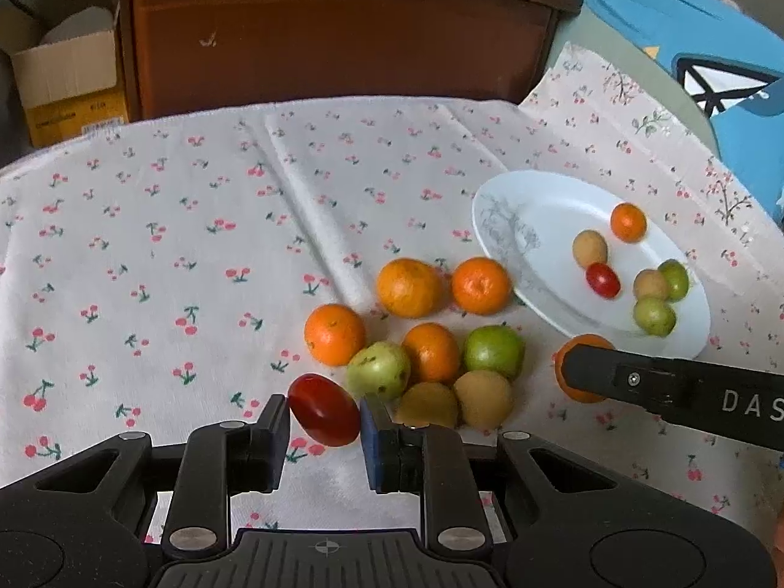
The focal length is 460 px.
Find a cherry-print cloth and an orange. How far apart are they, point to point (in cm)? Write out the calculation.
Cherry-print cloth: at (138, 276), depth ≈ 25.0 cm
Orange: at (333, 329), depth ≈ 20.8 cm
Gap across the image ≈ 11.5 cm
Depth gap = 25.0 - 20.8 = 4.2 cm
Total distance = sqrt(gap across the image^2 + depth gap^2) = sqrt(11.5^2 + 4.2^2) = 12.2 cm
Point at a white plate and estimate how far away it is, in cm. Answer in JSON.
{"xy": [527, 215], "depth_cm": 32.6}
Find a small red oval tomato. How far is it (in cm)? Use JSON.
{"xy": [602, 278], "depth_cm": 26.6}
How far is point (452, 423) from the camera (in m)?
0.189
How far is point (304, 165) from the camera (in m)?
0.340
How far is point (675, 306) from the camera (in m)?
0.270
